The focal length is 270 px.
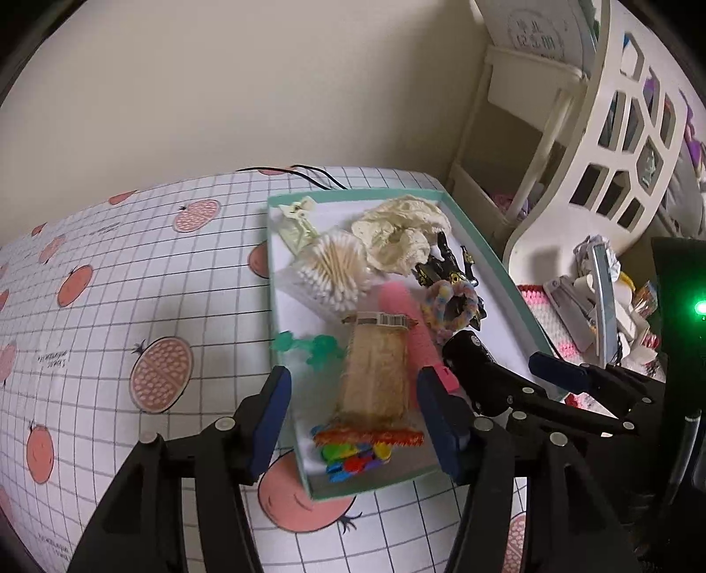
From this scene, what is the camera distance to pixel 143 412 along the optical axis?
0.508 feet

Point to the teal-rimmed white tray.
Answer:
(366, 485)

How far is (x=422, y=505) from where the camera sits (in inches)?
5.83

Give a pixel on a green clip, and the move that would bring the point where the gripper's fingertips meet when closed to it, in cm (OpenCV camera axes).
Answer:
[309, 346], offset (-2.9, -0.5, 5.0)

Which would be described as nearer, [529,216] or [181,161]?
[529,216]

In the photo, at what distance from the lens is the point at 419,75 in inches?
13.23

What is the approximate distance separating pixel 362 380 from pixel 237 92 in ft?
1.528

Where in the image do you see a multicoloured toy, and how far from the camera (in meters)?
(353, 454), 0.140 meters

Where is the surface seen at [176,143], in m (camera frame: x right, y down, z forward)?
(-0.318, -0.289, 0.351)

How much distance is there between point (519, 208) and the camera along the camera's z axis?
1.098 feet

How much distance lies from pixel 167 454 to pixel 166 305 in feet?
0.661

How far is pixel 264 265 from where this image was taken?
26.0 cm

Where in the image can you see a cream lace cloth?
(402, 234)

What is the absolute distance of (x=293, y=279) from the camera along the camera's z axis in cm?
23.1

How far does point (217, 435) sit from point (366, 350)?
10.5 centimetres

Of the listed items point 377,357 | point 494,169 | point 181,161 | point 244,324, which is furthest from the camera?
point 494,169

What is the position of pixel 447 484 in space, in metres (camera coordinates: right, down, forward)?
(0.070, 0.133, 0.158)

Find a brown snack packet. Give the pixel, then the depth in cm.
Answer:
[375, 379], 14.4 cm

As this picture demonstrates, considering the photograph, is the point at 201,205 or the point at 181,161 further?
the point at 181,161

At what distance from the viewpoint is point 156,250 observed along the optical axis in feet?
0.836

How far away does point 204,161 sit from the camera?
40.0 cm

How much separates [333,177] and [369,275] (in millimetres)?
216
